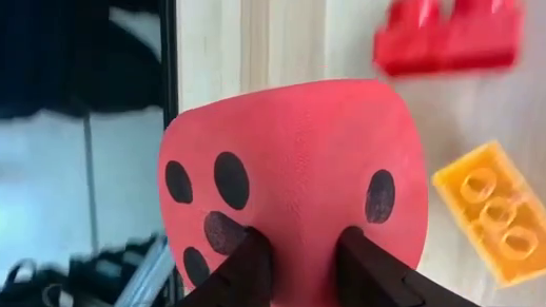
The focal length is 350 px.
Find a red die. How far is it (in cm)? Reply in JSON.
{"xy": [298, 200], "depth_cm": 9.1}
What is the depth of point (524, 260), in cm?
16.0
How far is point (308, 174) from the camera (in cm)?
9.1
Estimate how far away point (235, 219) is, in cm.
10.5
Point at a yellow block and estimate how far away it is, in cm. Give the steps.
Position in the image: (503, 228)
Edge pixels: (461, 157), (542, 274)
Size in the image = sqrt((542 - 461)^2 + (274 - 157)^2) = 142 px
True size: about 6.4 cm
Distance from the camera = focal length * true size / size in the image = 350 * 6.4 / 142 = 15.8 cm
